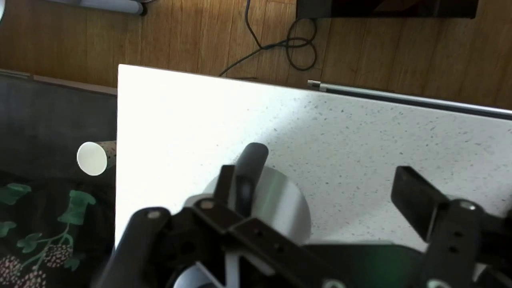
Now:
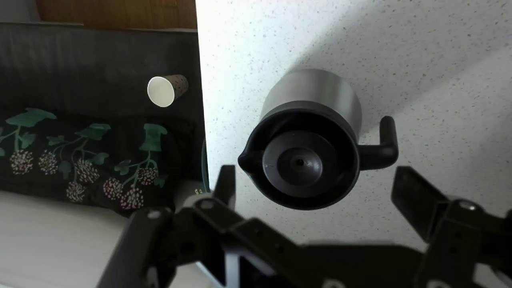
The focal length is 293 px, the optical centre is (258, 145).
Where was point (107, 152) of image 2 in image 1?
[16, 221]
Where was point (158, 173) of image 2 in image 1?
[72, 253]
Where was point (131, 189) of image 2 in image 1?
[31, 272]
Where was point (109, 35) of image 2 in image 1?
[50, 91]
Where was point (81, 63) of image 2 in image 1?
[13, 116]
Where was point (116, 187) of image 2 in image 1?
[13, 268]
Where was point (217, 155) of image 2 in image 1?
hidden
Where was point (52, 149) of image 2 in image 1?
out of view
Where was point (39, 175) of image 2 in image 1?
out of view
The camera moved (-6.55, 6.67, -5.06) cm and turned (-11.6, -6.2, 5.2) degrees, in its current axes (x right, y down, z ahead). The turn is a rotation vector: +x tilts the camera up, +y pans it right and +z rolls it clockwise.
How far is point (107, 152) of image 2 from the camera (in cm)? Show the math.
Same point in image 1: (16, 221)
Lens distortion: small
Corrected for the turn = (16, 221) rotated by (11.6, 6.2, -5.2) degrees = (77, 175)
Disparity in x = 77 - 107 = -30 px
Pixels from centre = 77 - 258 = -181 px
Depth = (focal length × move right - pixels from centre × move ahead) / disparity = (293 × (-6.55) - (-181) × (-5.06)) / (-30) = (-1919.15 - 915.86) / (-30) = -2835.01 / (-30) = 94.5 cm
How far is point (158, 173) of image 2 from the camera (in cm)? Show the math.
Same point in image 1: (72, 253)
Lens distortion: small
Corrected for the turn = (72, 253) rotated by (11.6, 6.2, -5.2) degrees = (129, 198)
Disparity in x = 129 - 158 = -29 px
Pixels from centre = 129 - 258 = -129 px
Depth = (focal length × move right - pixels from centre × move ahead) / disparity = (293 × (-6.55) - (-129) × (-5.06)) / (-29) = (-1919.15 - 652.74) / (-29) = -2571.89 / (-29) = 88.7 cm
